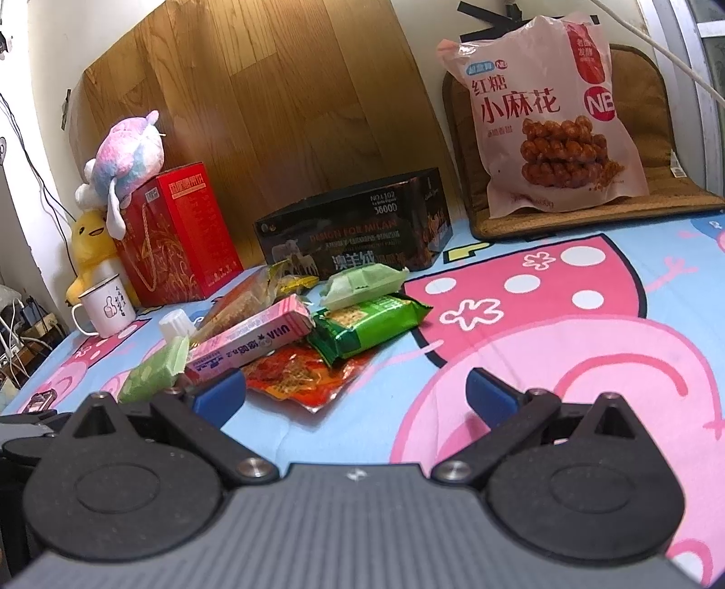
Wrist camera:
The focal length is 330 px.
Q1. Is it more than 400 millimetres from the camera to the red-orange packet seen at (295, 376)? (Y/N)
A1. N

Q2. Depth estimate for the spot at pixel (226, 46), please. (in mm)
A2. Around 397 millimetres

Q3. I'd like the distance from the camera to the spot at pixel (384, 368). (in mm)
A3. Around 199 millimetres

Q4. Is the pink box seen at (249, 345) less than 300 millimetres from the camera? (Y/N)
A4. Y

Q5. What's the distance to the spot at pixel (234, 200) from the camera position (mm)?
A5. Around 524 millimetres

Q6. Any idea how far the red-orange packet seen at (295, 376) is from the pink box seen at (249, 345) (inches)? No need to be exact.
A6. Around 2 inches

